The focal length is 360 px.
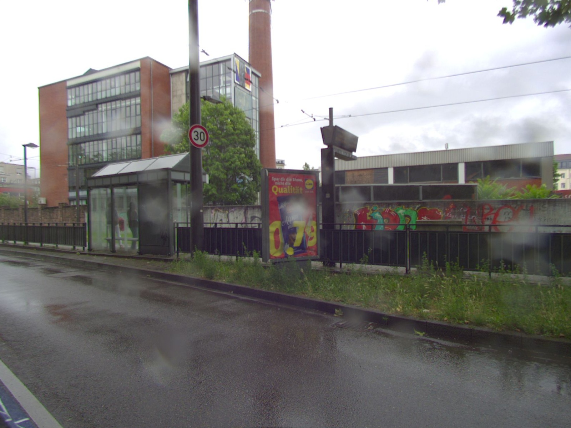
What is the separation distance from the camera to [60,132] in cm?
4340

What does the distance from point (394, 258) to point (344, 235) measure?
1.13 meters

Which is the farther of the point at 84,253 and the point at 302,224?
the point at 84,253

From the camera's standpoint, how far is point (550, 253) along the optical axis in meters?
6.23

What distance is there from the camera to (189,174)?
438 inches

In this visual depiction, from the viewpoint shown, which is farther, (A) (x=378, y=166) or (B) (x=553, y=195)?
(A) (x=378, y=166)

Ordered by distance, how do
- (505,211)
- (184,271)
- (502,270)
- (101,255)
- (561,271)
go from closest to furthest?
(561,271), (502,270), (184,271), (101,255), (505,211)

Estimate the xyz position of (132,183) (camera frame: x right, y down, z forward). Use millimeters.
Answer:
(-4918, -965, 11318)

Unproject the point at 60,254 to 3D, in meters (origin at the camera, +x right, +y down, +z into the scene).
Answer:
(-8.03, 1.42, 12.48)

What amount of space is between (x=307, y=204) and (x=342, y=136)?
6.93 feet

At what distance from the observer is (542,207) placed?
15.5 meters

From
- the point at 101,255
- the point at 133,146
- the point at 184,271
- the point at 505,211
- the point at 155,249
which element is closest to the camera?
the point at 184,271

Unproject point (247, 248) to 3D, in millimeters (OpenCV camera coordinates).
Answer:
(-978, 858, 9087)

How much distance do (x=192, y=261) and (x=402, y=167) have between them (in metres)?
17.8

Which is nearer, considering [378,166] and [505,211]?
[505,211]

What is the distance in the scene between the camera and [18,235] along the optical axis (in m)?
15.9

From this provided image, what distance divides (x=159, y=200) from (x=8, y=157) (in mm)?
21834

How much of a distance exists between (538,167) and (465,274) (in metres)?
20.6

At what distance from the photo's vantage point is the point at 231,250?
931cm

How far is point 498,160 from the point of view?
818 inches

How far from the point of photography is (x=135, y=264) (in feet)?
33.1

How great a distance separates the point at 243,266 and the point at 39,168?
49.2 m

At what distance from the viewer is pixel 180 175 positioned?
10.8m
